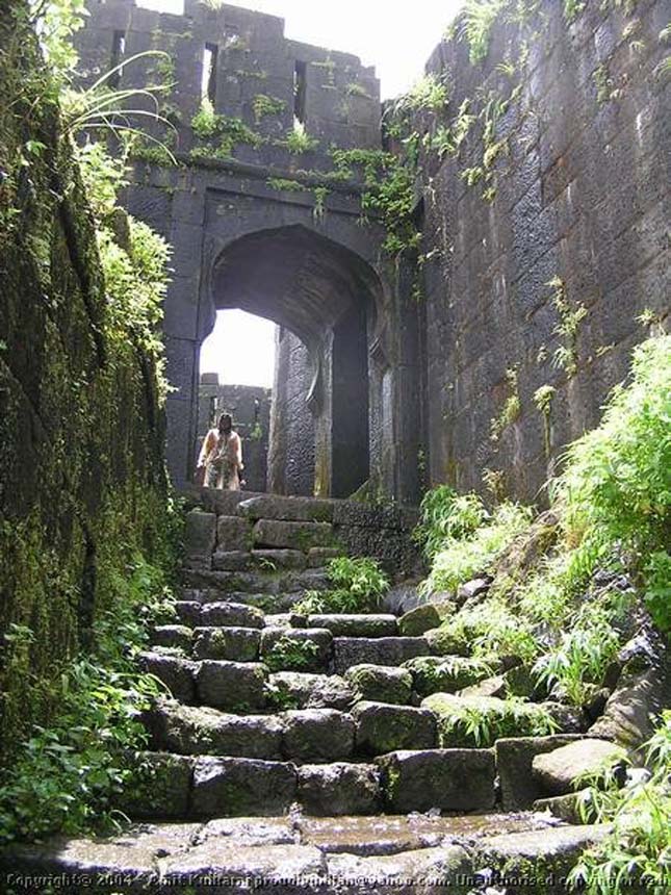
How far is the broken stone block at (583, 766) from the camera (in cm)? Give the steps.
Endpoints: (536, 781), (623, 748)
True size ≈ 35.2 cm
Size in the image = √((623 - 536)² + (781 - 748)²) = 93 px
Focal length ≈ 910 px
Distance = focal length × true size / size in the image = 910 × 35.2 / 93 = 344.4 cm
